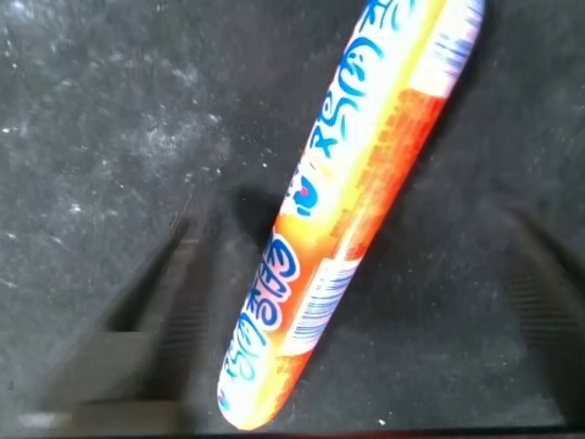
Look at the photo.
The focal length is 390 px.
Question: What's the z-distance of the sausage @ (x=350, y=209) from the camera?
Answer: 101 mm

Question: Say the depth of the spot at (x=107, y=166).
Answer: 134 mm

Question: Find the distance between the spot at (x=417, y=292) and the camera.
Answer: 130 mm

Question: If I'm looking through this camera, how far away is the spot at (x=179, y=174)?
Answer: 132 mm

Question: The spot at (x=377, y=400) or the spot at (x=327, y=296): which one is nearer the camera?
Answer: the spot at (x=327, y=296)

